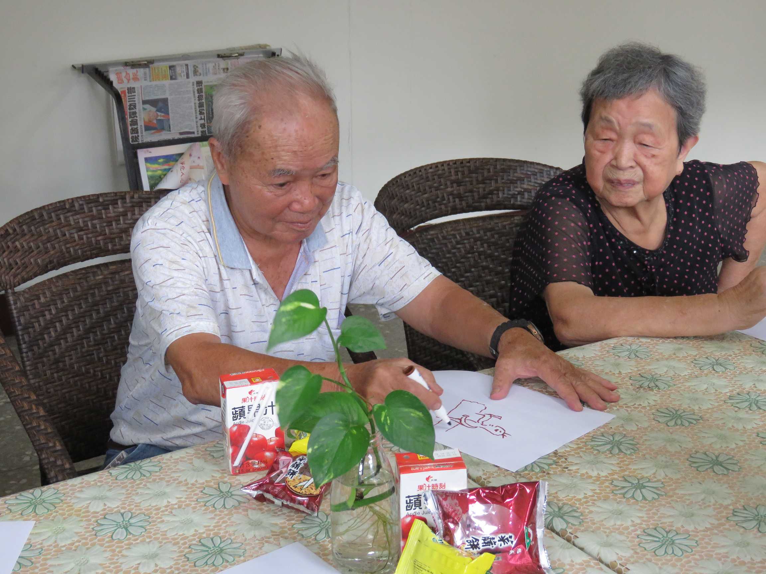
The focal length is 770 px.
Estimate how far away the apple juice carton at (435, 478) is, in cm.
88.3
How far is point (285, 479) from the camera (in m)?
1.010
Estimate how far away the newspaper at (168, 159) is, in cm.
314.6
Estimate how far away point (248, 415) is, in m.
1.071
